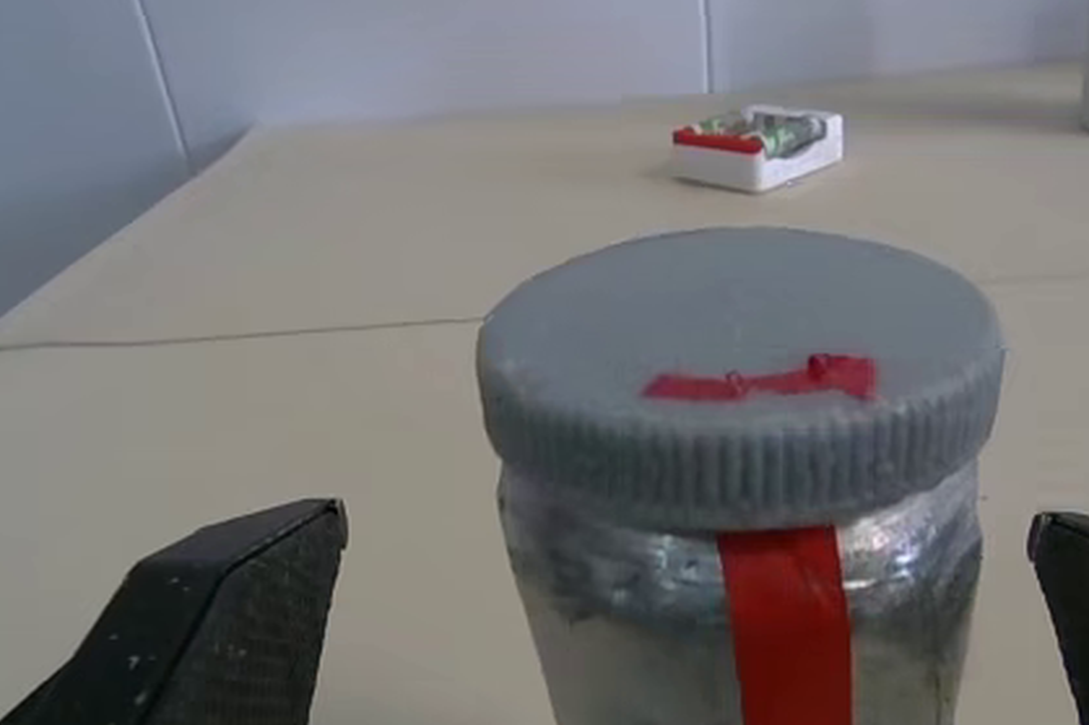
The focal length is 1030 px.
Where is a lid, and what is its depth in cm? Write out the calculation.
Location: (700, 380)
Edge pixels: (479, 379), (999, 379)
Span in the image = 999 - 479 = 520 px
Actual span ≈ 4.2 cm
Depth = focal length · actual span / span in the image = 1030 · 4.2 / 520 = 8.3 cm
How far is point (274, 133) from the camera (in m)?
0.756
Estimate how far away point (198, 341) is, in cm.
41.0
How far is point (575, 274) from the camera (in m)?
0.101
